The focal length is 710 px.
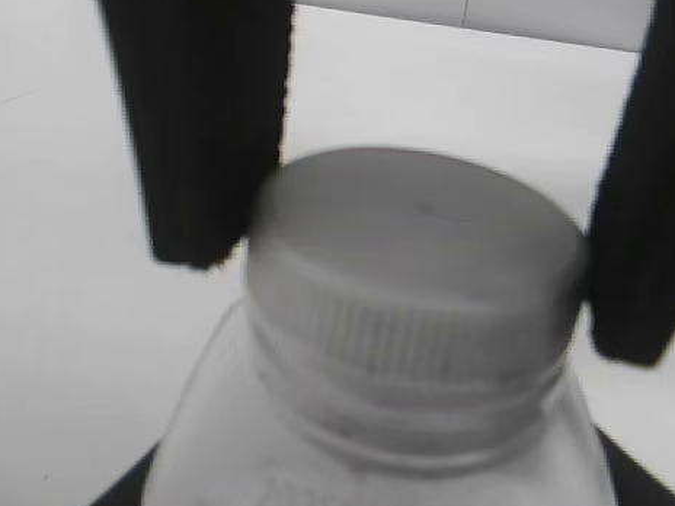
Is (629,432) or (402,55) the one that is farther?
(402,55)

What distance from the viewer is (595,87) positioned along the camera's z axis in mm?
507

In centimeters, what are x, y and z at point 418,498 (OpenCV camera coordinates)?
(0.9, 2.6, 7.6)

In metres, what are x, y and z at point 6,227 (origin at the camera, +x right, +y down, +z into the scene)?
(-0.129, -0.010, 0.288)

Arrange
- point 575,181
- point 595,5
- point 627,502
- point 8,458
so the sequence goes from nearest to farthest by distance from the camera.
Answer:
point 627,502 < point 8,458 < point 575,181 < point 595,5

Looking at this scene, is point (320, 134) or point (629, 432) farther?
point (320, 134)

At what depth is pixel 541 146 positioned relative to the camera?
40.6cm

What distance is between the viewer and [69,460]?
191 mm

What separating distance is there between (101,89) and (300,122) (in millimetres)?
120

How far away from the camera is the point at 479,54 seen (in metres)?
0.557

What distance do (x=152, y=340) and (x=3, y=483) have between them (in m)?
0.063

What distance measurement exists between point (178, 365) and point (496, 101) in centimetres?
31.6

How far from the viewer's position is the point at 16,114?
385 millimetres

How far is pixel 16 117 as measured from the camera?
1.256ft

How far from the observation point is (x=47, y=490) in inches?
7.18

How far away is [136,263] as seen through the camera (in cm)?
27.3

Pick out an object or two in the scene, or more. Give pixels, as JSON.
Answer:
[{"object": "cap", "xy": [419, 284]}]

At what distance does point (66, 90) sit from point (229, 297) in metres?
0.227
